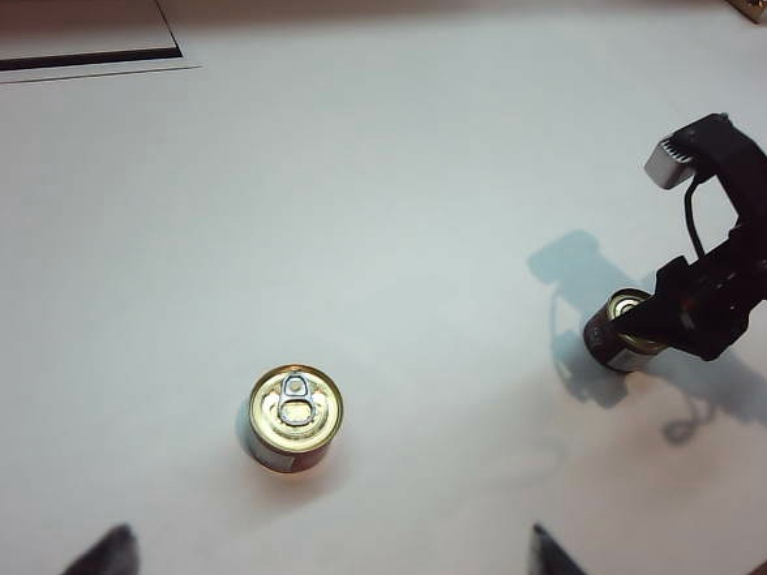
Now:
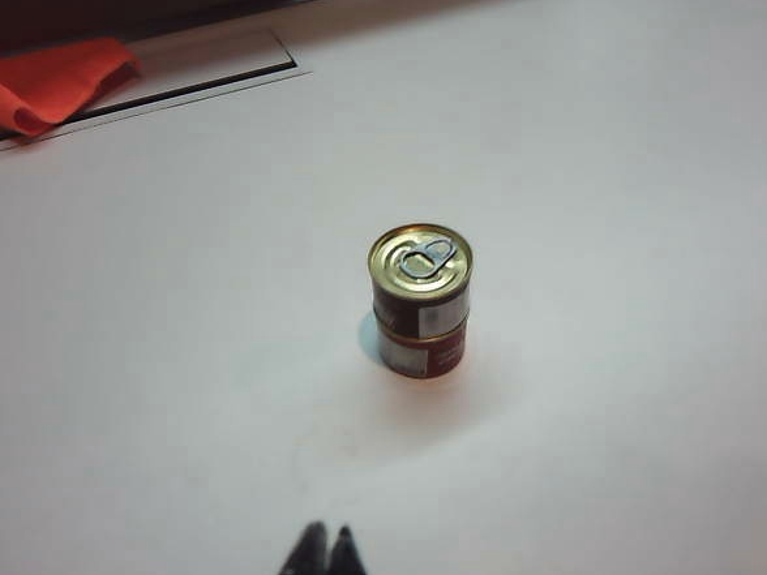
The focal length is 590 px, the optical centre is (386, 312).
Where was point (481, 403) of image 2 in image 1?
[338, 503]
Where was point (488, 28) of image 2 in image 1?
[390, 57]
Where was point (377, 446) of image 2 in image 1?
[232, 547]
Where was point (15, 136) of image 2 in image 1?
out of view
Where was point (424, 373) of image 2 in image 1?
[287, 469]
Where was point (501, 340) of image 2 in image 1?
[363, 434]
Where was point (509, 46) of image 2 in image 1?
[408, 86]
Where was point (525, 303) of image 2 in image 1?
[389, 394]
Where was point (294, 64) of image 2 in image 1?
[179, 52]
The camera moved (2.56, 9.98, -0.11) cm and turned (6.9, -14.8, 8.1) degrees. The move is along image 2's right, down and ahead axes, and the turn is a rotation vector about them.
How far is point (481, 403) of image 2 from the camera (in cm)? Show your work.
Same point in image 1: (338, 503)
Lens distortion: small
Without the rotation = (338, 503) rotated by (-6.9, 14.8, -8.1) degrees = (528, 584)
Parallax in y = 584 - 403 = 181 px
Pixels from centre = 584 - 312 = 272 px
Depth = (focal length * move down - pixels from centre * move ahead) / parallax = (590 * 9.98 - 272 * (-0.11)) / 181 = (5888.2 - (-29.92)) / 181 = 5918.12 / 181 = 32.7 cm
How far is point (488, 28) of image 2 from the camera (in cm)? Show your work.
Same point in image 1: (390, 57)
Lens distortion: small
Without the rotation = (390, 57) rotated by (-6.9, 14.8, -8.1) degrees = (511, 123)
Parallax in y = 123 - 28 = 95 px
Pixels from centre = 123 - 312 = -189 px
Depth = (focal length * move down - pixels from centre * move ahead) / parallax = (590 * 9.98 - (-189) * (-0.11)) / 95 = (5888.2 - 20.79) / 95 = 5867.41 / 95 = 61.8 cm
